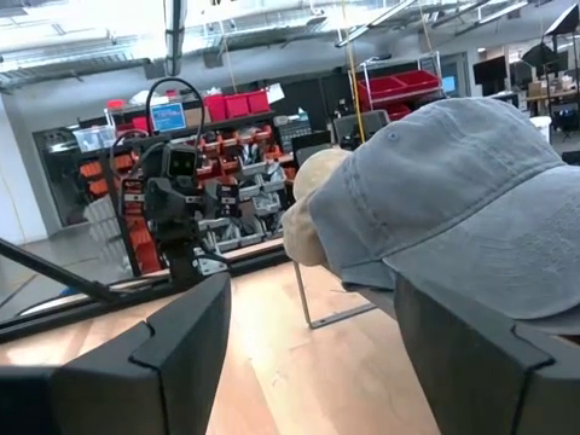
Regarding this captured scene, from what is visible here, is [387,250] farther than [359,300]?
No

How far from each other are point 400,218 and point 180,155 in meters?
0.428

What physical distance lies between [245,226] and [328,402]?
2.247 meters

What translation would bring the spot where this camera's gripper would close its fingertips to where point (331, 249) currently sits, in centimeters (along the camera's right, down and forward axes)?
(2.6, 0.6, 19.6)

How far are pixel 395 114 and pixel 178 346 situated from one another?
20.598 feet

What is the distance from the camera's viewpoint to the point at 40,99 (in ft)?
16.884

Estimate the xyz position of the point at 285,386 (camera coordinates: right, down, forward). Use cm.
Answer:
(-0.5, 18.1, 41.7)

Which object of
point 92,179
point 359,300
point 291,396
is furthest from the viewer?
point 92,179

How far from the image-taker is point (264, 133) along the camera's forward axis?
2514 mm

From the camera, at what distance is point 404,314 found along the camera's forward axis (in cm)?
10.0

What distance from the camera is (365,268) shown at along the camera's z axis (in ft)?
0.940

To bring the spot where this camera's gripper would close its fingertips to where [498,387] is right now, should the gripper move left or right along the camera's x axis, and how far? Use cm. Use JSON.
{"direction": "right", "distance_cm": 2.8}

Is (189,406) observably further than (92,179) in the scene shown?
No

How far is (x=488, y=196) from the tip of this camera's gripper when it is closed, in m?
0.170

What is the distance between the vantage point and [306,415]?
1.216 feet

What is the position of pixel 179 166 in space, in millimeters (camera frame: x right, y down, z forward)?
(-174, -80, 604)

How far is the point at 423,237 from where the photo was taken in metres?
0.257

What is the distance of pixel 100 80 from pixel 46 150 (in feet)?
4.028

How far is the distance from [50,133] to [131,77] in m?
1.351

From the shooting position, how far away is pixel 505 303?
0.211 m

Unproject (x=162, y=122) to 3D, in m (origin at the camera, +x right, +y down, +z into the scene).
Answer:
(-0.773, -0.573, 2.322)

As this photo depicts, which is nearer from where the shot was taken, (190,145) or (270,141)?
(190,145)

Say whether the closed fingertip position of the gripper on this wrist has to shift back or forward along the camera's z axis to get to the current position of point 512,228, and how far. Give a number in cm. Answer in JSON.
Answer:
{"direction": "forward", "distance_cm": 10.8}

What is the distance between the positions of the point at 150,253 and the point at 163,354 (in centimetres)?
297.4

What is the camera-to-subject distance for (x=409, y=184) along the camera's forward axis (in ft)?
0.838

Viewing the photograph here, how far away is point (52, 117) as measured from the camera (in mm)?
5198

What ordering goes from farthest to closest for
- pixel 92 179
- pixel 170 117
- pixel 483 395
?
pixel 92 179
pixel 170 117
pixel 483 395
